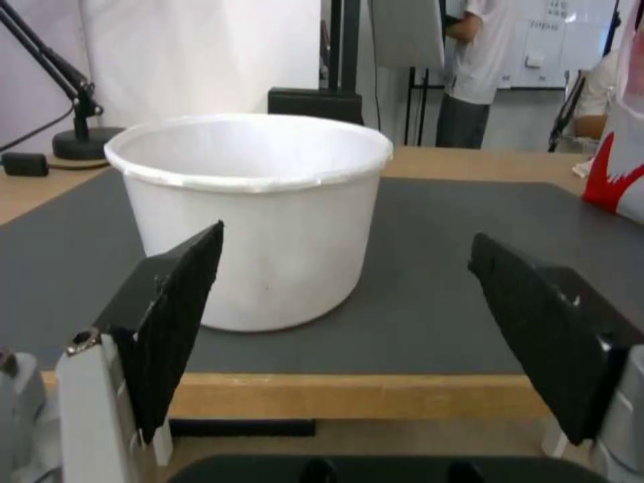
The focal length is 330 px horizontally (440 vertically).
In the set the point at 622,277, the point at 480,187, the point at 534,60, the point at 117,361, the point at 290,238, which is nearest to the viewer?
the point at 117,361

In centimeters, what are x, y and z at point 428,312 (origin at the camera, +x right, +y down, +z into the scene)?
(9.4, 4.5, 28.3)

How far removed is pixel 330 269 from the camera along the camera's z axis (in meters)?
0.251

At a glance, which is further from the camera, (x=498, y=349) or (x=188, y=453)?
(x=188, y=453)

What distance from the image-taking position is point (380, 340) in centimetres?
25.4

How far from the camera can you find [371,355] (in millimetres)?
241

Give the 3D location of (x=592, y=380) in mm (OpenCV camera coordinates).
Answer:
(62, 24, 74)

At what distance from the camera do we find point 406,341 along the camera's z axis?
0.832 ft

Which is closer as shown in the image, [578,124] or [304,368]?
[304,368]

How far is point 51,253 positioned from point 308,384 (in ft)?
0.954

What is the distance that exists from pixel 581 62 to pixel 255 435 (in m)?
3.565

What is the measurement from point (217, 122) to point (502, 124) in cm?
334.1

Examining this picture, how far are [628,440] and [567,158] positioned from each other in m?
0.951

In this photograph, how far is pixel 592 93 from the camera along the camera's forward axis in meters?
1.832

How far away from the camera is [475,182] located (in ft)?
1.905

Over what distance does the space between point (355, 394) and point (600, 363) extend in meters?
0.170

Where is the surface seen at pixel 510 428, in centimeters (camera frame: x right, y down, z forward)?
(71.3, 52.3, 121.2)

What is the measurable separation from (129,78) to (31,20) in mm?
193

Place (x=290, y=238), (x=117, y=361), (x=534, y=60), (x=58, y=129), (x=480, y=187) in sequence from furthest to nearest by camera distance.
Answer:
(x=534, y=60)
(x=58, y=129)
(x=480, y=187)
(x=290, y=238)
(x=117, y=361)

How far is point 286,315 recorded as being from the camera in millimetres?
251

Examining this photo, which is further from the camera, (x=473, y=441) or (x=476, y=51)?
(x=476, y=51)

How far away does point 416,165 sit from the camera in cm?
67.3

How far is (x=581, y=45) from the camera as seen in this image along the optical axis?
2.867 metres
